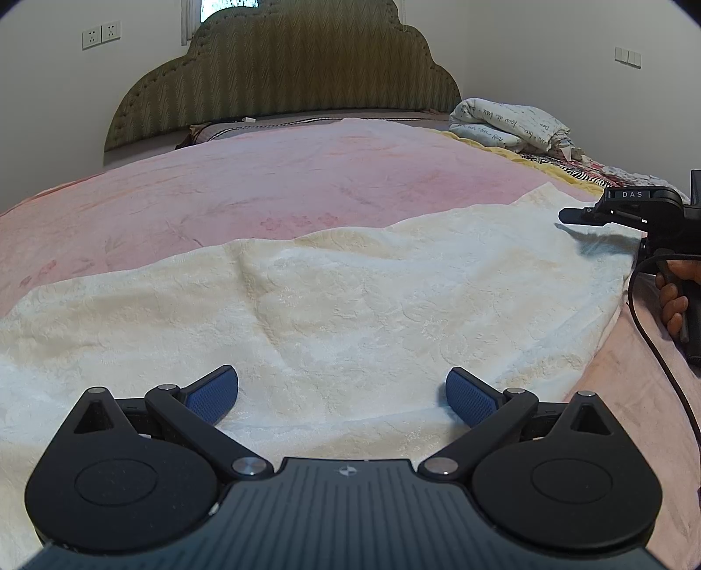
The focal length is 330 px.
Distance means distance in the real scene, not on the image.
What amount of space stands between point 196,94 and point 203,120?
13.0 cm

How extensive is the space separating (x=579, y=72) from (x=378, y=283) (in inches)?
86.42

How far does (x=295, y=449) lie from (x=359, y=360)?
0.192ft

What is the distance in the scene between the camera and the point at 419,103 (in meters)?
1.77

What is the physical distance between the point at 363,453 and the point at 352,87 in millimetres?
1811

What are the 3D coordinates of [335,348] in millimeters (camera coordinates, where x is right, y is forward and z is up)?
(-6, 168, -26)

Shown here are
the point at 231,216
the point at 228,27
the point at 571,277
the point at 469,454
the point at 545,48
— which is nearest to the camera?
the point at 469,454

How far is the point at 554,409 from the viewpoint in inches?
3.32

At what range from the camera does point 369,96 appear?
157.4 cm

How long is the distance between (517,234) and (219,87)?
142.0cm

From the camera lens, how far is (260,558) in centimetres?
3.6

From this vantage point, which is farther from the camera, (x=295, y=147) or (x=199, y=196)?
(x=295, y=147)

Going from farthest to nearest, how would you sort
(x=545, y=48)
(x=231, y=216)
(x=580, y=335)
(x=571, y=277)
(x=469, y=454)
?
(x=545, y=48)
(x=231, y=216)
(x=571, y=277)
(x=580, y=335)
(x=469, y=454)

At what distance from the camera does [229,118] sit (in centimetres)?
125.2

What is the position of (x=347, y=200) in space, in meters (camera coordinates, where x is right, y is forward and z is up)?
(0.000, 0.320, 0.097)

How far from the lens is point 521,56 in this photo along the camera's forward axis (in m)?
1.50

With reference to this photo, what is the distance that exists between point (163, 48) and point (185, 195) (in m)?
1.28

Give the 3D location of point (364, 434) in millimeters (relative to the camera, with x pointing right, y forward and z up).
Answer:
(7, 125, -56)

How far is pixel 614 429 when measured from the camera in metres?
0.06

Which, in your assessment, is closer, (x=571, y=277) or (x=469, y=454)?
(x=469, y=454)

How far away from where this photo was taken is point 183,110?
1115 millimetres

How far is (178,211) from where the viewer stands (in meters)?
0.29

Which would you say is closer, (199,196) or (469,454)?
(469,454)
